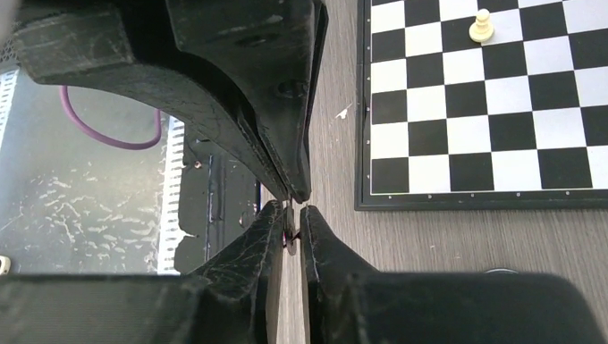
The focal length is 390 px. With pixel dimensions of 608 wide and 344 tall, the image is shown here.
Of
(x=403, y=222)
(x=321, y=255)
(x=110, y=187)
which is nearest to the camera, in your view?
(x=321, y=255)

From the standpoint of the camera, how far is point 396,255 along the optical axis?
0.364 meters

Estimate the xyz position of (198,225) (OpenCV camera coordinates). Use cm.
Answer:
(-12.2, 6.2, 44.5)

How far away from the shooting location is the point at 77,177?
21.04 inches

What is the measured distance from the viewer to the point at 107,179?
20.25 inches

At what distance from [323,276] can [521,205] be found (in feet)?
0.986

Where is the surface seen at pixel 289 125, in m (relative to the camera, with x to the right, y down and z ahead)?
(-0.004, -0.014, 0.117)

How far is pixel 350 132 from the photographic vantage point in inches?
16.34

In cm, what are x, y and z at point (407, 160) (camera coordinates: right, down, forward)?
(9.7, -1.1, 36.5)

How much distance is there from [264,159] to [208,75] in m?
0.048

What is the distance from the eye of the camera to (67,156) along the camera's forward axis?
0.553 metres

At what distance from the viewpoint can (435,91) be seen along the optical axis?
1.228 ft

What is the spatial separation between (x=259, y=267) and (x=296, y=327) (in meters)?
0.320

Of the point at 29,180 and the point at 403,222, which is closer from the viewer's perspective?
the point at 403,222

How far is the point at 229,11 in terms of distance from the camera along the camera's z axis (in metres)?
0.060

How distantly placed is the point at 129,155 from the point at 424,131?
0.378 meters

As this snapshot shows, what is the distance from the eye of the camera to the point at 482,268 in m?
0.336

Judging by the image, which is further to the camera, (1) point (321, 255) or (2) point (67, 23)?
(1) point (321, 255)

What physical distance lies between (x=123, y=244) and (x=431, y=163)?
37.2cm

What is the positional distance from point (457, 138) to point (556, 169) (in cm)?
8.2

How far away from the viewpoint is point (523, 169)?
329 mm

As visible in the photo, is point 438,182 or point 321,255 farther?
point 438,182

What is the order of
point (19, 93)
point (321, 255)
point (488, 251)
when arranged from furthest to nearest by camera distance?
1. point (19, 93)
2. point (488, 251)
3. point (321, 255)
